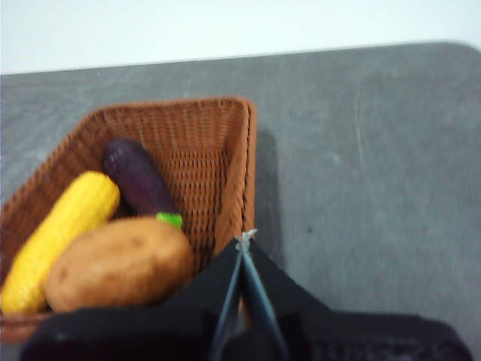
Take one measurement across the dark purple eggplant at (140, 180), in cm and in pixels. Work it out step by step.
True span ≈ 3.9 cm
Edge pixels: (121, 194), (157, 169)
Span in pixels = √((157 − 121)² + (194 − 169)²) = 44 px
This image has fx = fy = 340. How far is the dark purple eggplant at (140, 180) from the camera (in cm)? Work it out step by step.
Depth = focal length × true span ÷ span in pixels = 340 × 3.9 ÷ 44 = 30.1 cm
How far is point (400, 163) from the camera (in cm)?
36.6
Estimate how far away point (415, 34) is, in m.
0.653
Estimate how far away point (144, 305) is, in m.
0.212
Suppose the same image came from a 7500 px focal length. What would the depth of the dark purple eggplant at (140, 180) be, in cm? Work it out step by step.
Depth = focal length × true span ÷ span in pixels = 7500 × 3.9 ÷ 44 = 664.8 cm
